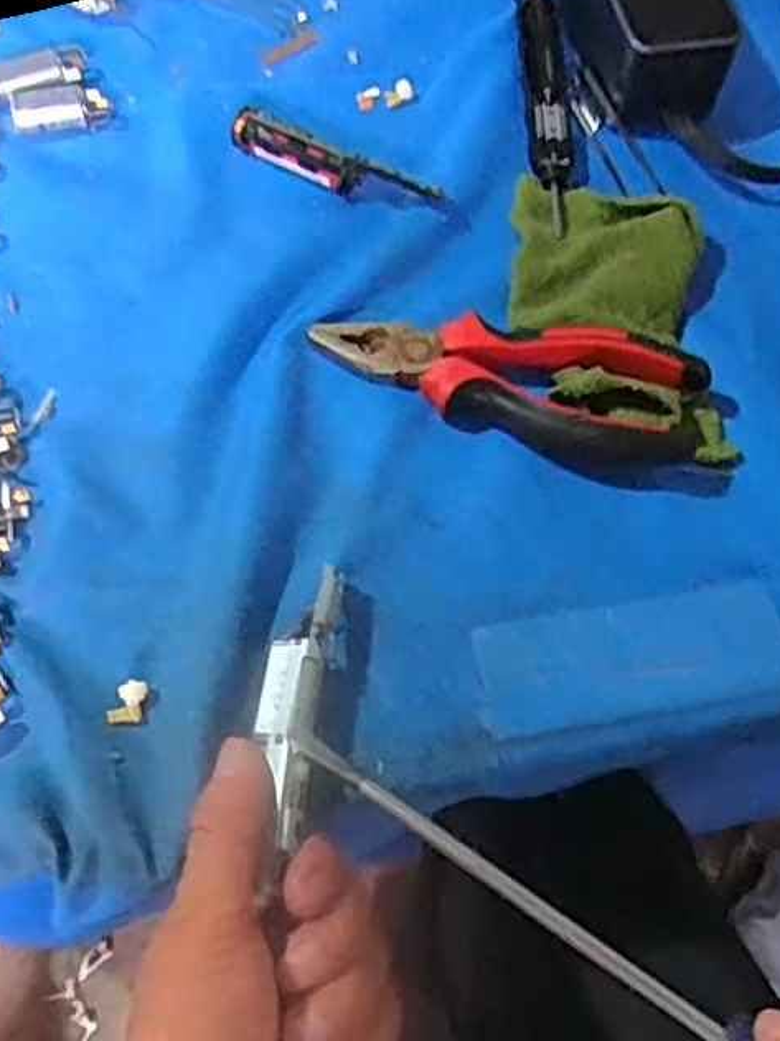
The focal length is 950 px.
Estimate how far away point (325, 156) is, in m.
0.43
